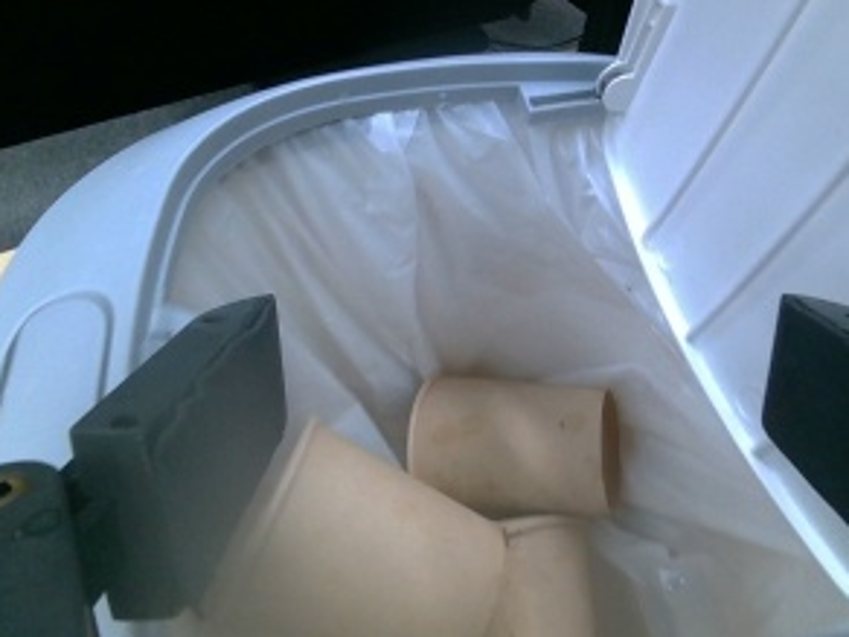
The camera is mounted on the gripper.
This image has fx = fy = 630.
> Reading the photo row by row from the top, which of the paper cup at pixel <510, 443> or the lid at pixel <844, 82> would you reach first?
the lid
> With scissors working up from the picture's bottom, which of the paper cup at pixel <510, 443> or the lid at pixel <844, 82> do they reach first?
the paper cup
> If the image were spun half a turn in its own plane, would the lid at pixel <844, 82> lie to the right or left of the paper cup at pixel <510, 443>?
left
> If you swept your gaze across the photo from one side edge to the other, which edge, right or left, should you start from to reach the lid at pixel <844, 82> as late as possible?
left
